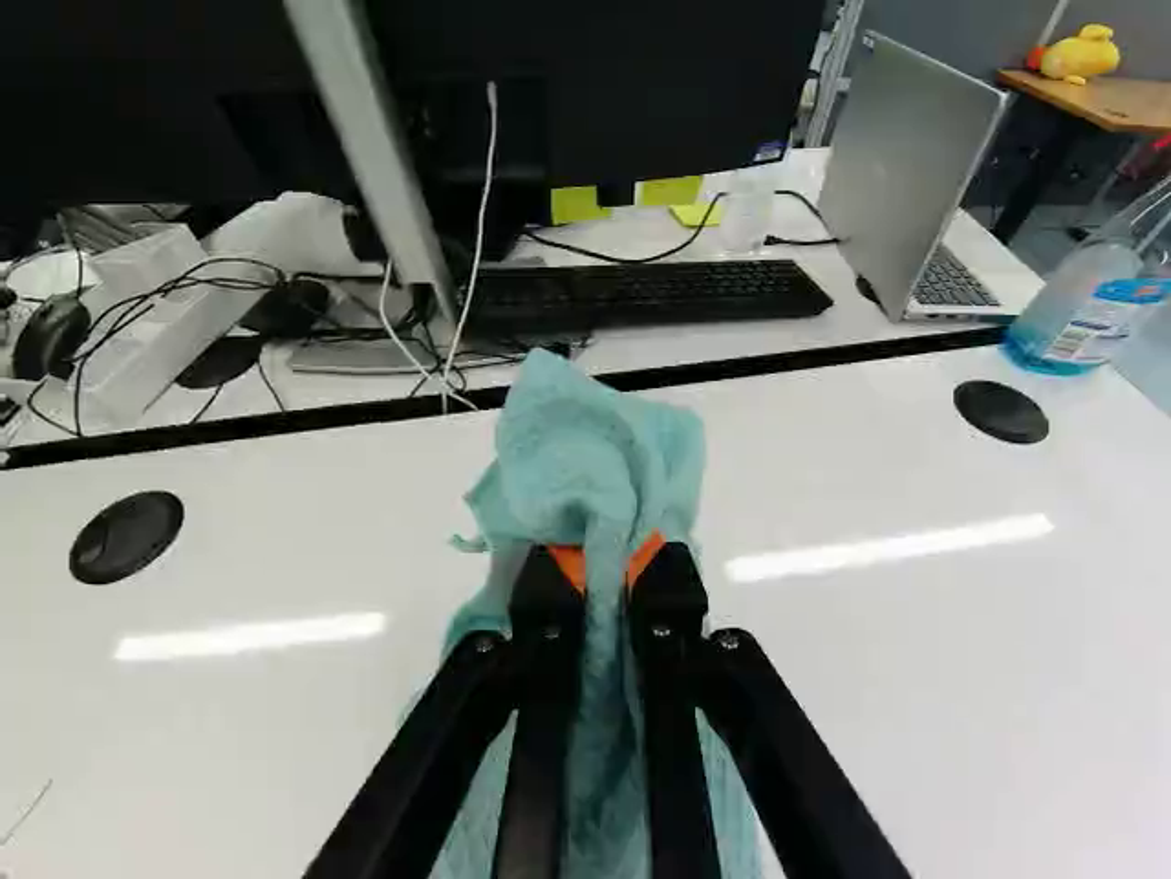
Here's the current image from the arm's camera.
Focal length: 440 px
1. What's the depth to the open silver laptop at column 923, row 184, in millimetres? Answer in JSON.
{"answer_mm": 459}
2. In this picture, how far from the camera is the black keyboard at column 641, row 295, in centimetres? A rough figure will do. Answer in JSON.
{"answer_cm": 52}
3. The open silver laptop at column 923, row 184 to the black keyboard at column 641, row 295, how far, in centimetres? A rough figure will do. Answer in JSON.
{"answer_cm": 32}
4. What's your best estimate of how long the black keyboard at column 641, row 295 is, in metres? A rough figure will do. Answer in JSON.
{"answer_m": 0.42}
